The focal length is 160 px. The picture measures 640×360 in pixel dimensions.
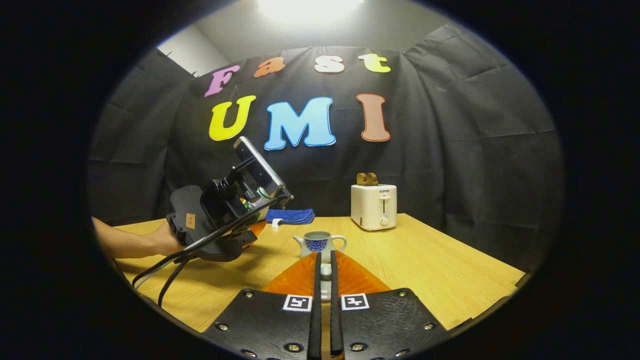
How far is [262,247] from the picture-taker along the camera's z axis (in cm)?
37.1

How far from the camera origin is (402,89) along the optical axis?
66.9 cm

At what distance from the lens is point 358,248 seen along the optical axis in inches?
13.70

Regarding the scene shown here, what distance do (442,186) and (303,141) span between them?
68.5cm

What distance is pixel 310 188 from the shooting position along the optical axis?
738mm

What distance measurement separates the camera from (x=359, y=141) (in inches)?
27.94

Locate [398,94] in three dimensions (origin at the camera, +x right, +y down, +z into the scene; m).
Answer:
(0.435, -0.569, 0.677)

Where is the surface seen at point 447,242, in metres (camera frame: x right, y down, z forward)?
(0.313, 0.164, 0.275)

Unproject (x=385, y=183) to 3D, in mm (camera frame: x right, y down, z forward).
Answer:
(303, -2, 708)

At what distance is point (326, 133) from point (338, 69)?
0.533 meters

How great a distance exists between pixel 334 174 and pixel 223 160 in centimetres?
58.9

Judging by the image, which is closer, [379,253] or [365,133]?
[379,253]

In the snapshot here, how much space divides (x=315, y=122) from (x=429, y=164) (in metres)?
0.585

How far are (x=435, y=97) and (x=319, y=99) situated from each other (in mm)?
631

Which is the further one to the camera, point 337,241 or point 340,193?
point 340,193

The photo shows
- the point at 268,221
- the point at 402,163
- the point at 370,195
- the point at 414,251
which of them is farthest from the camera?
the point at 402,163

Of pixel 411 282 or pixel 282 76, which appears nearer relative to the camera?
pixel 411 282

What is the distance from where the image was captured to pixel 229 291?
0.163 meters

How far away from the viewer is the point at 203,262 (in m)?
0.239

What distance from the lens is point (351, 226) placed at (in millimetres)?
546

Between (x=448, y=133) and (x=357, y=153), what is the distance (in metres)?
0.473

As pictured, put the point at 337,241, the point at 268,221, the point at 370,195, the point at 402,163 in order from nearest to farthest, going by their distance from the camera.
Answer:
1. the point at 337,241
2. the point at 370,195
3. the point at 268,221
4. the point at 402,163

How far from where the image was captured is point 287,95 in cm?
73.6
